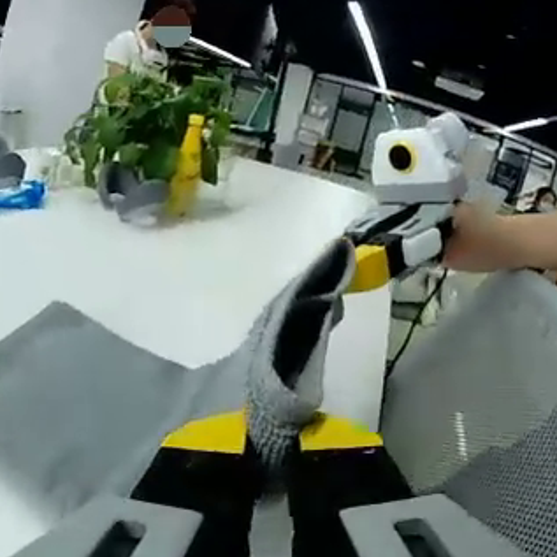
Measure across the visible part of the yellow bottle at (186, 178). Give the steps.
True span ≈ 20.4 cm
Endpoints: (177, 214), (202, 117)
Span in pixels = √((202 − 177)² + (214 − 117)²) = 100 px
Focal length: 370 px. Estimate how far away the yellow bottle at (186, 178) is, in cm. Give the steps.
Distance from the camera = focal length × true span / span in pixels = 370 × 20.4 / 100 = 75.5 cm
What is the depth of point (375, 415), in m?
0.332
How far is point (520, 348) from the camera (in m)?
0.261
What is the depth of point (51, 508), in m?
0.149
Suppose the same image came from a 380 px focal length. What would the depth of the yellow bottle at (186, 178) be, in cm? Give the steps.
Distance from the camera = focal length × true span / span in pixels = 380 × 20.4 / 100 = 77.5 cm
